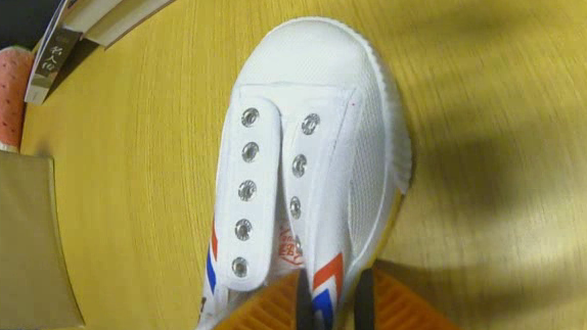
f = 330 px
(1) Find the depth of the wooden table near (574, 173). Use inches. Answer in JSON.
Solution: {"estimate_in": 4.6}
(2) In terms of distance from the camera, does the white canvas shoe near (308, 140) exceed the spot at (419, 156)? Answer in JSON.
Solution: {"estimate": false}
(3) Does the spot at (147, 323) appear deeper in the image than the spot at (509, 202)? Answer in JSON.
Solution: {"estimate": true}
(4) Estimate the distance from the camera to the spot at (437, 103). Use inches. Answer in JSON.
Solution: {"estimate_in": 6.3}
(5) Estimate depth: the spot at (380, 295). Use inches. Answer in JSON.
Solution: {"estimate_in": 4.6}
